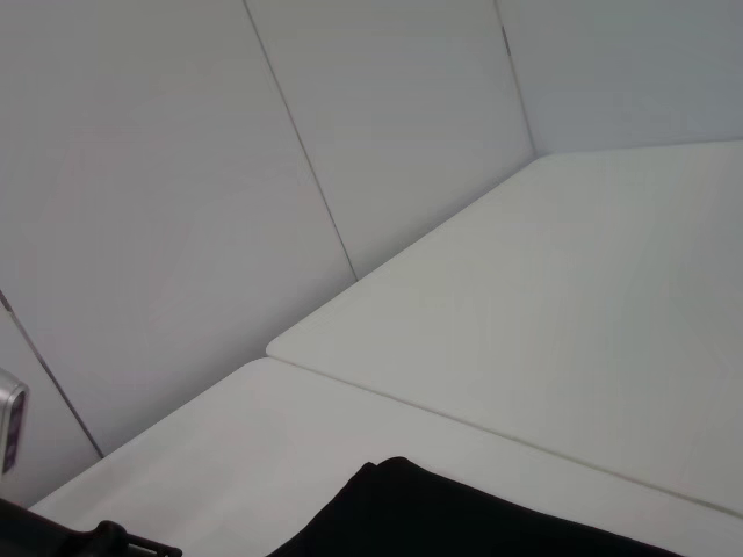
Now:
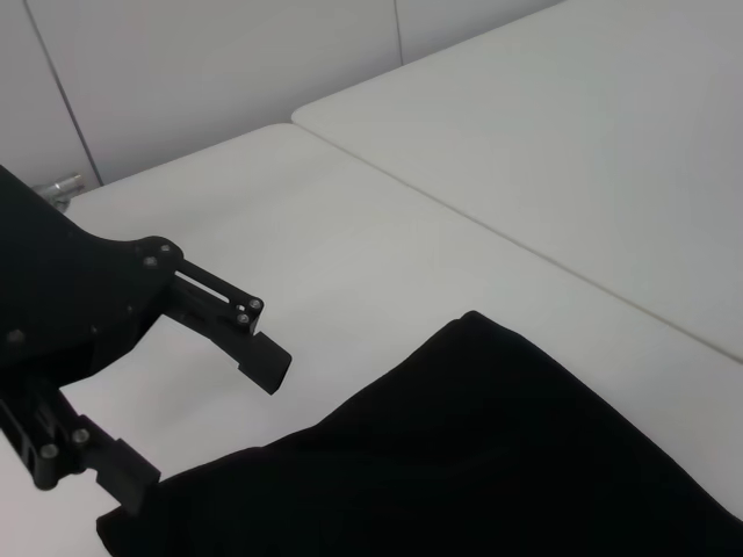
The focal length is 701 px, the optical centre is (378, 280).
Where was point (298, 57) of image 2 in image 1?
[262, 295]
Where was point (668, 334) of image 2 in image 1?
[634, 494]
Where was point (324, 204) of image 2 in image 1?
[305, 430]
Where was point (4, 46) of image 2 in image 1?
out of view
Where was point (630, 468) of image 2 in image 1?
out of view
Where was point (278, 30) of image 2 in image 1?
[238, 278]
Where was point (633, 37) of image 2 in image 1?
[549, 214]
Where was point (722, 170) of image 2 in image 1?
[649, 321]
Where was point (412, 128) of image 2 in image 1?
[373, 337]
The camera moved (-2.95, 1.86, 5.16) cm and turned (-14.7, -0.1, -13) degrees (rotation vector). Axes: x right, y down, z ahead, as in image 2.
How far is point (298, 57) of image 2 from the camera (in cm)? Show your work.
In image 1: (262, 295)
Lens distortion: small
Corrected for the turn = (262, 295) rotated by (14.7, 0.1, 13) degrees = (280, 86)
Shift in y = 86 - 57 = 29 px
Pixels from centre = 86 - 280 = -194 px
Depth = (focal length * move down - pixels from centre * move ahead) / shift = (701 * 1.86 - (-194) * 5.16) / 29 = (1303.86 - (-1001.04)) / 29 = 2304.9 / 29 = 79.5 cm
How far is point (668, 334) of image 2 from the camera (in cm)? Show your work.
In image 1: (634, 494)
Lens distortion: small
Corrected for the turn = (634, 494) rotated by (14.7, 0.1, 13) degrees = (590, 358)
Shift in x = 590 - 668 = -78 px
Pixels from centre = 590 - 378 = 212 px
Depth = (focal length * move right - pixels from centre * move ahead) / shift = (701 * (-2.95) - 212 * 5.16) / (-78) = (-2067.95 - 1093.92) / (-78) = -3161.87 / (-78) = 40.5 cm
